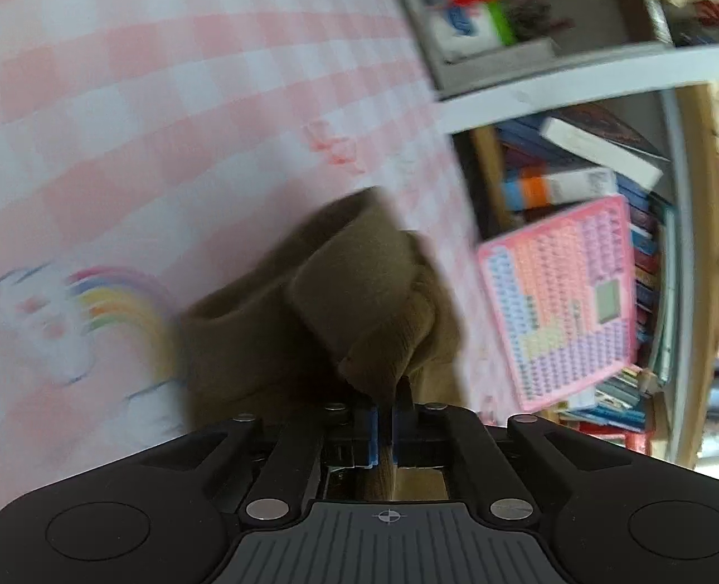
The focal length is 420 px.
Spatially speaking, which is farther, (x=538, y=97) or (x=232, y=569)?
(x=538, y=97)

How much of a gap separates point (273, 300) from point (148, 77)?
0.361 feet

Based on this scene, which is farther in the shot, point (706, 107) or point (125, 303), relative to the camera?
point (706, 107)

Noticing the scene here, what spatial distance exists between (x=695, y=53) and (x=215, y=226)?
1.587ft

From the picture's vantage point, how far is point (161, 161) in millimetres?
150

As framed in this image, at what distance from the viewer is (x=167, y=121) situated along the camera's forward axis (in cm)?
15.2

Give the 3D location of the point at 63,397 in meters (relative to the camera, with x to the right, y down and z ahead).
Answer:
(-0.097, 0.034, 0.107)

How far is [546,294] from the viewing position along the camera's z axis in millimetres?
499

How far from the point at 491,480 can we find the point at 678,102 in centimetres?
60.1

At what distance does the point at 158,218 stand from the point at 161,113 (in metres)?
0.046

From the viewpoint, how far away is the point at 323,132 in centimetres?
24.8

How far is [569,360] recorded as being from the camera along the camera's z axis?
55.6 cm

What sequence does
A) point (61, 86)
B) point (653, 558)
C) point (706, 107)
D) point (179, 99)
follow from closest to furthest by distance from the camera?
1. point (653, 558)
2. point (61, 86)
3. point (179, 99)
4. point (706, 107)

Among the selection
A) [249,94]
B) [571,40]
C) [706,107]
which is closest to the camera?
[249,94]

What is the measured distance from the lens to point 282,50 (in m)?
0.219

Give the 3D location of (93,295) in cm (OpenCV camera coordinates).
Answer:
(-9.1, 0.1, 12.2)

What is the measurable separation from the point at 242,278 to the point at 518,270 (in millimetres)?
387

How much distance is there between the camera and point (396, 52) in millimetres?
365

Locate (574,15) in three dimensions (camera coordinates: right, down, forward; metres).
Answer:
(0.349, -0.463, 0.513)

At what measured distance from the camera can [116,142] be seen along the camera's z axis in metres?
0.131

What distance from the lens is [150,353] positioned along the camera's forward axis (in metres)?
0.139

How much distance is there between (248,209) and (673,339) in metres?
0.607

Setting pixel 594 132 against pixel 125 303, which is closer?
pixel 125 303
